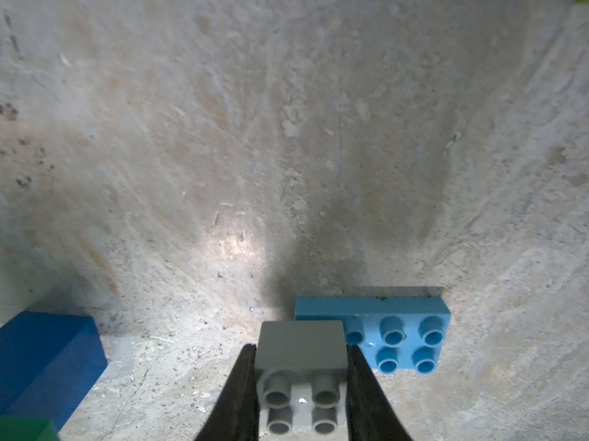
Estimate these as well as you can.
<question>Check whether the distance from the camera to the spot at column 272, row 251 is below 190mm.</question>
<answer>Yes</answer>
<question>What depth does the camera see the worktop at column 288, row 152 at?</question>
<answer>84mm</answer>
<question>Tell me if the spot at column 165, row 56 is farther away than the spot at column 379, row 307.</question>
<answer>No</answer>
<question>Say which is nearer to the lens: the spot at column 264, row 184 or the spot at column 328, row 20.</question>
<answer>The spot at column 328, row 20</answer>
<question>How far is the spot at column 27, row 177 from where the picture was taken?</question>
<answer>92mm</answer>
